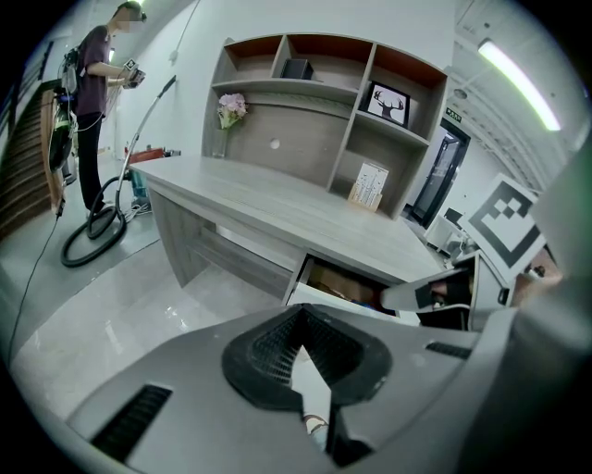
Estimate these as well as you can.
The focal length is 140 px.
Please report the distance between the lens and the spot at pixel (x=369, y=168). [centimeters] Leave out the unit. 39.9
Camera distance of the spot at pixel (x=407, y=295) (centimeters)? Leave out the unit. 11.2
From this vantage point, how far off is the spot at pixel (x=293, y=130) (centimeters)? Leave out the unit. 50.1
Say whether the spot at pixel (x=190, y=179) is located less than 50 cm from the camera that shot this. yes
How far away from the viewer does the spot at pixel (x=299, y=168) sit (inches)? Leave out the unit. 22.4
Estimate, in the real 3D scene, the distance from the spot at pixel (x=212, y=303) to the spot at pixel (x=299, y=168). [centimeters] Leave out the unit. 86.2
